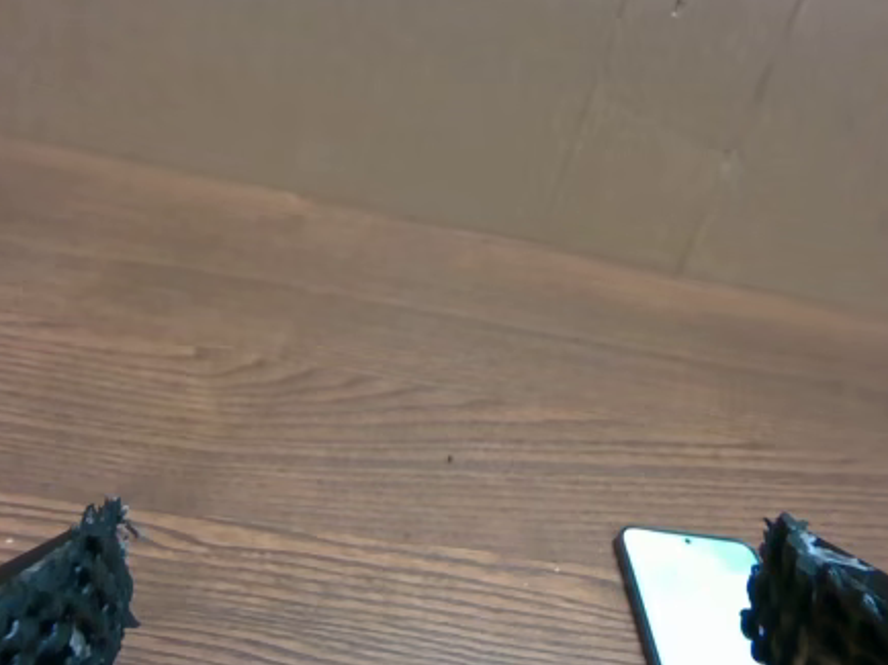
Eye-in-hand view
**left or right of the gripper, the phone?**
Right

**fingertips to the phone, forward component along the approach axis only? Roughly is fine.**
16 centimetres

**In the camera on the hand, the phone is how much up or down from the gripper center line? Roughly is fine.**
Down: 18 centimetres

